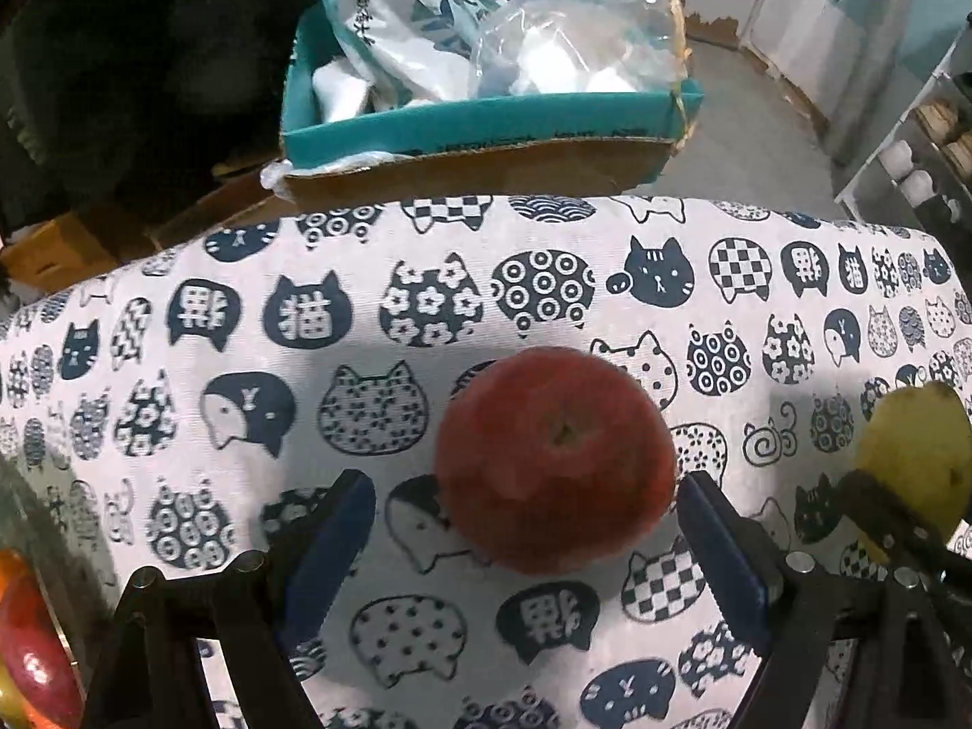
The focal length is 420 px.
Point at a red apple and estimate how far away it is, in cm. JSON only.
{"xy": [554, 453], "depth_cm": 10.1}
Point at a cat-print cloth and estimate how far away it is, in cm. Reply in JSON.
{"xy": [181, 404], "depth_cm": 12.0}
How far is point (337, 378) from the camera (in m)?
0.15
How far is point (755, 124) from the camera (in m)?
0.95
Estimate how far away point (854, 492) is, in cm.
11.9
